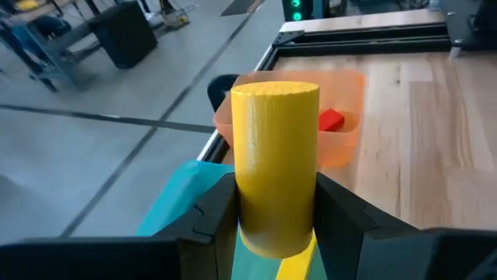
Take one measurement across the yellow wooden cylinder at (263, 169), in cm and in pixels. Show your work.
Actual size ≈ 2.9 cm
Edge pixels: (234, 169), (315, 169)
Size in pixels = 315 - 234 = 81 px
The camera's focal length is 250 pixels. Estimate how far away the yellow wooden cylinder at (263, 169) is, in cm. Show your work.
Depth = focal length * actual size / size in pixels = 250 * 2.9 / 81 = 9.0 cm
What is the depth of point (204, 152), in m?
0.367
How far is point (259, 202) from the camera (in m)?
0.088
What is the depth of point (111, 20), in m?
2.645
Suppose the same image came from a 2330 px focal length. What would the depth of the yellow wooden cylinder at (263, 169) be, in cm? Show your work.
Depth = focal length * actual size / size in pixels = 2330 * 2.9 / 81 = 83.4 cm
